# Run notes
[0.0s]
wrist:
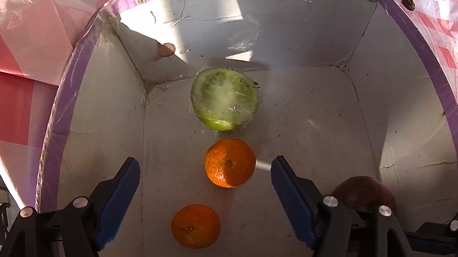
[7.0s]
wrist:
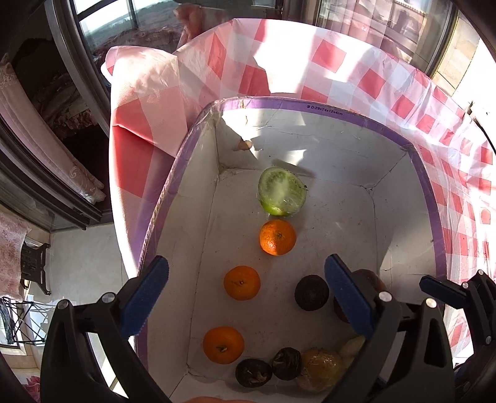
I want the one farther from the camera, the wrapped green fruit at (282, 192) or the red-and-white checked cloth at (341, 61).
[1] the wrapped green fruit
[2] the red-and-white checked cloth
[2]
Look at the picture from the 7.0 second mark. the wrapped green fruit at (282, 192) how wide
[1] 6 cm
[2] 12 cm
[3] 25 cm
[1]
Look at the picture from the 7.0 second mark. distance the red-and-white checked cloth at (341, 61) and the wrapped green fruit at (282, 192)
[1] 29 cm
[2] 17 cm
[1]
